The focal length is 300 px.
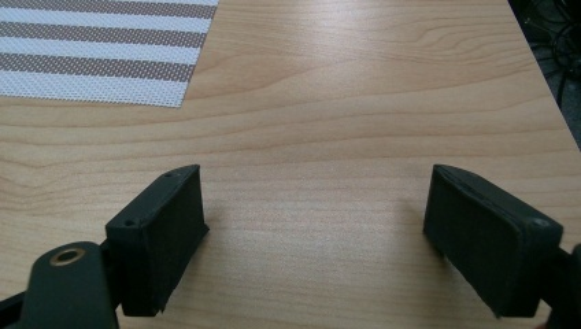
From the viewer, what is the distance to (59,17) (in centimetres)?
15.8

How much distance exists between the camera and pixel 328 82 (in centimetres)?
13.4

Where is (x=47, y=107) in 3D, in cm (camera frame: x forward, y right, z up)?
(12.8, -10.6, 2.5)

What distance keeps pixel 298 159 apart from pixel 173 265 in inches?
2.38

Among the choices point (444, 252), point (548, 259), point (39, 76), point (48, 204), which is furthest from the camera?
point (39, 76)

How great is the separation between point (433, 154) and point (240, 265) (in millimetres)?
83

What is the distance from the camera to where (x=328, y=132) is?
12.2 centimetres

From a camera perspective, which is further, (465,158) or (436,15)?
(436,15)

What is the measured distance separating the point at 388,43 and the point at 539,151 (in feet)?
0.26

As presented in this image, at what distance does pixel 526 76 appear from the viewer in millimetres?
136

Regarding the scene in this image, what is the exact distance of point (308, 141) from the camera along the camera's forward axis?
0.392 ft

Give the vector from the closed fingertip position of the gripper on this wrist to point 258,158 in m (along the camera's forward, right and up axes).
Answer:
(0.004, -0.021, 0.009)

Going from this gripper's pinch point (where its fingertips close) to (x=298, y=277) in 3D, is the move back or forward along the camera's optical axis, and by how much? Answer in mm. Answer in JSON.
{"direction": "back", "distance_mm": 18}

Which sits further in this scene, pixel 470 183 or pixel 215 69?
pixel 215 69

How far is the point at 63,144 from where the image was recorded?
0.391 feet

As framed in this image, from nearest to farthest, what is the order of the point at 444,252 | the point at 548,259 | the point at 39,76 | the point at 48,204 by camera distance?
the point at 548,259 < the point at 444,252 < the point at 48,204 < the point at 39,76

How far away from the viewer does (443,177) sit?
80 mm

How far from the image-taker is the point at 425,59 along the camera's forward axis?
0.462 feet

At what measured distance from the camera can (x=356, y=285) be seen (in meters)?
0.09

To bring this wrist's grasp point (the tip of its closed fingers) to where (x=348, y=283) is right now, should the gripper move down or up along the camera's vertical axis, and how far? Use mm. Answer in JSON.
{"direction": "down", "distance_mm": 31}

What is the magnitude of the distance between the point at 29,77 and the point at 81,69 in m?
0.02

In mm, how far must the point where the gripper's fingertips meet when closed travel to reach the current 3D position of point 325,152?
13

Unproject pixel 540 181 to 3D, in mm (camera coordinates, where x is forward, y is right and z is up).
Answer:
(110, 94, -7)

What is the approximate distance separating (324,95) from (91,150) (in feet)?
0.32

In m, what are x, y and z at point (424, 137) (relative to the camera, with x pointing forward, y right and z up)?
(0.120, 0.054, 0.011)
